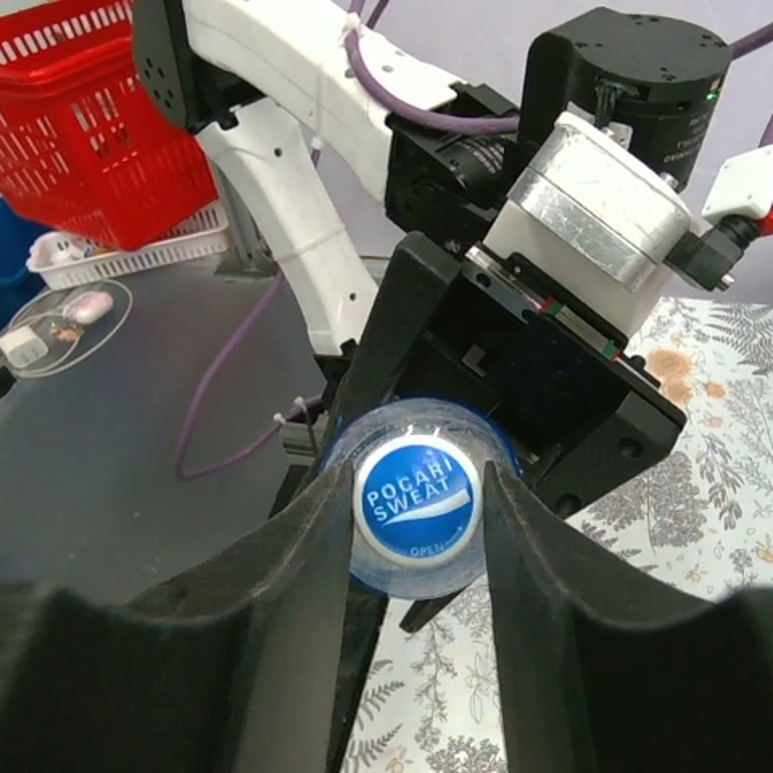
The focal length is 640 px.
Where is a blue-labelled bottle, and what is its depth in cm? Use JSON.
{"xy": [419, 451], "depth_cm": 14.0}
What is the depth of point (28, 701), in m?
0.03
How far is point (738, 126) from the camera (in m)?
0.64
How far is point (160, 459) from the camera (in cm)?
64.5
